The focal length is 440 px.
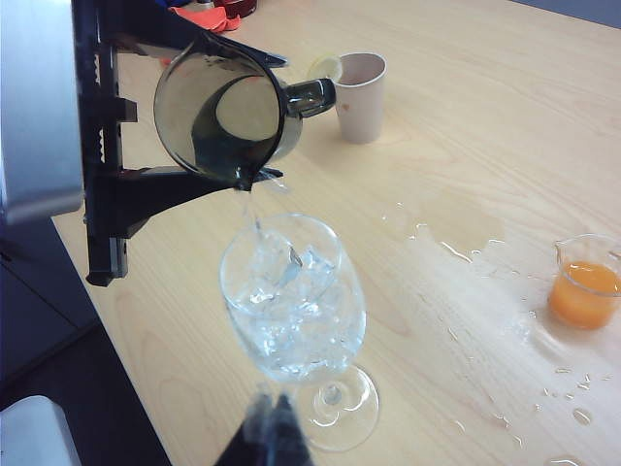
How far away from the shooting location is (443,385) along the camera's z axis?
36.3 centimetres

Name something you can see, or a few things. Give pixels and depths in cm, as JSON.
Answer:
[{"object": "goblet", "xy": [292, 302], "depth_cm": 24.2}]

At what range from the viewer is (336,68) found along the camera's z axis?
0.529 metres

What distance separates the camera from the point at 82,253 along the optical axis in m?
0.540

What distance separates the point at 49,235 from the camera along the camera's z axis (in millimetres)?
1101

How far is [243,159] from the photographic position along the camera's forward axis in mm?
216

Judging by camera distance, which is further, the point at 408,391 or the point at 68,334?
the point at 68,334

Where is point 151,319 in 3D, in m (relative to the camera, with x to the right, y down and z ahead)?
(-0.169, 0.091, 0.457)

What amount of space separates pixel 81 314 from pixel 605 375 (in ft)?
4.347

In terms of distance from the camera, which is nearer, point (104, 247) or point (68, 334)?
point (104, 247)

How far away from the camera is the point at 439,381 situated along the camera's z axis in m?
0.366

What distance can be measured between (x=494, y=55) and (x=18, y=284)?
1191 millimetres

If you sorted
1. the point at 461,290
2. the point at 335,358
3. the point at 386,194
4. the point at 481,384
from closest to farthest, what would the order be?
the point at 335,358 → the point at 481,384 → the point at 461,290 → the point at 386,194

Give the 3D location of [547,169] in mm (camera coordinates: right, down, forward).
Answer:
(259, -69, 495)

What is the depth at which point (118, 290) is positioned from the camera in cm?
49.0

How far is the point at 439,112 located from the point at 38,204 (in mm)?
546

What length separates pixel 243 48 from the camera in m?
0.203

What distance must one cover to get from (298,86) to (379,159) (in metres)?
0.360
